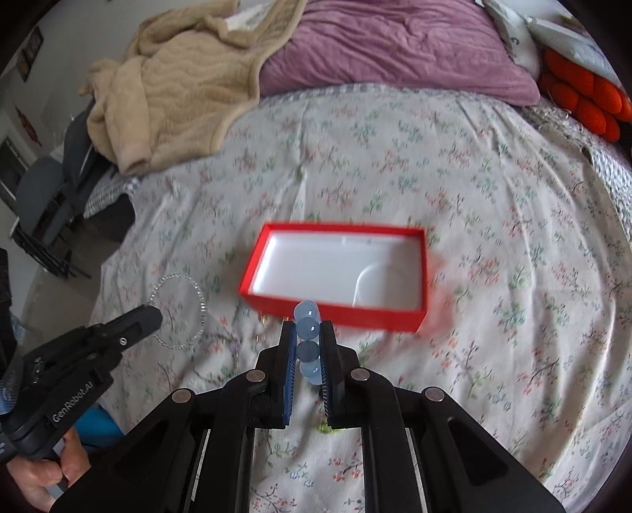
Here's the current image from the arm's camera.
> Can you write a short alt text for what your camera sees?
A black gripper holds a string of pale blue beads near an open red and white box on a floral bedsheet.
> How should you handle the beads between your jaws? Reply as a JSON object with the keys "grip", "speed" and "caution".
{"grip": "light but secure", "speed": "slow", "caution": "avoid squeezing or tugging hard, as the beads could slip or the string could snap"}
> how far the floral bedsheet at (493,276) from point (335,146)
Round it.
That's roughly 32 centimetres.
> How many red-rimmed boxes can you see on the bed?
There is one red-rimmed box on the bed.
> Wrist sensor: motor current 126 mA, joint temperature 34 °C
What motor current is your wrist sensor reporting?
126 mA
